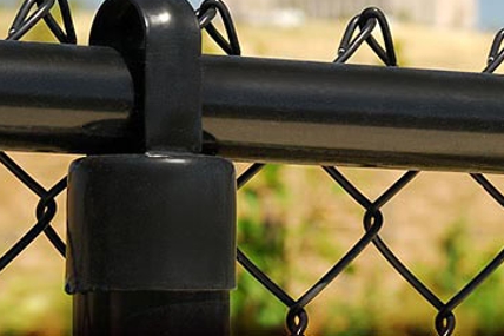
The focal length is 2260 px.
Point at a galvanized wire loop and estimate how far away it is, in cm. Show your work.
Location: (44, 12)
Endpoints: (14, 18), (71, 13)
Size in the image = sqrt((71 - 14)^2 + (18 - 13)^2) = 57 px
Physical size ≈ 2.7 cm
Depth = focal length * physical size / size in the image = 2260 * 2.7 / 57 = 107.1 cm
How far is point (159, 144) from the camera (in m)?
1.002
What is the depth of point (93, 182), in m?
0.993
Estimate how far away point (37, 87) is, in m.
0.996
